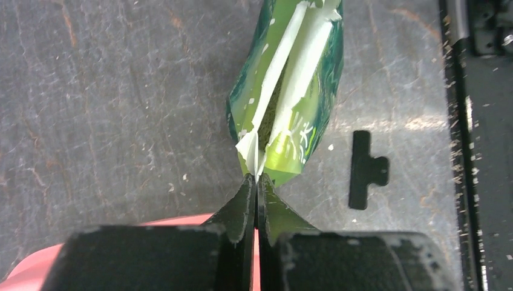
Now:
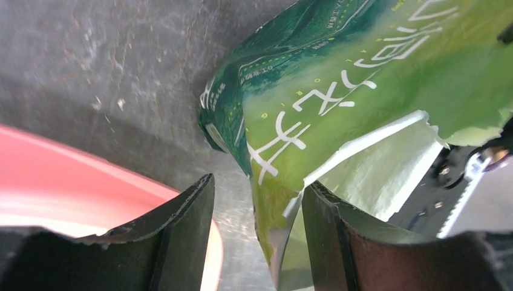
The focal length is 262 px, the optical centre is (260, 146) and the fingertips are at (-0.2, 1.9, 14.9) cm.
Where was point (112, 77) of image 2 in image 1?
[170, 163]
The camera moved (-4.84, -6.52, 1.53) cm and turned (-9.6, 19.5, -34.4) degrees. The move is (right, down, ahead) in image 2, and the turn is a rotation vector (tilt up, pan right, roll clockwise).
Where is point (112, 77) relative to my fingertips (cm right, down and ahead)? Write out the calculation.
Same point in image 1: (170, 163)
Lens distortion: small
Without the rotation = (170, 163) rotated by (9.6, -19.5, 34.4) degrees = (77, 24)
Shift in y = 24 - 77 = -53 px
Pixels from centre = 24 - 146 = -122 px
Depth = (focal length * move down - pixels from centre * move ahead) / shift = (262 * (-6.52) - (-122) * 1.53) / (-53) = (-1708.24 - (-186.66)) / (-53) = -1521.58 / (-53) = 28.7 cm
Right of the camera ~ -16.4 cm
Down from the camera ~ -7.6 cm
Offset = (right, down, depth) - fingertips = (-16.4, -7.6, 28.7) - (-0.2, 1.9, 14.9) = (-16.2, -9.5, 13.8) cm
Between the fingers? no
